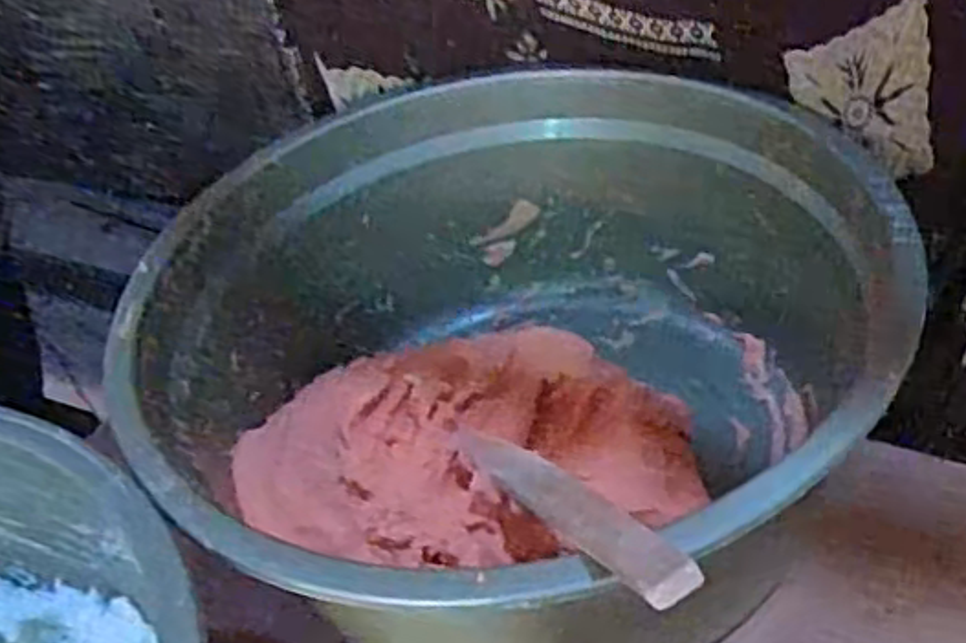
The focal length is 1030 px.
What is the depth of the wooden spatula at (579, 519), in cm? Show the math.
Edge pixels: (457, 428), (689, 595)
Actual span ≈ 12.7 cm
Span in pixels = √((689 − 457)² + (595 − 428)²) = 286 px
Depth = focal length × actual span / span in pixels = 1030 × 12.7 / 286 = 45.7 cm
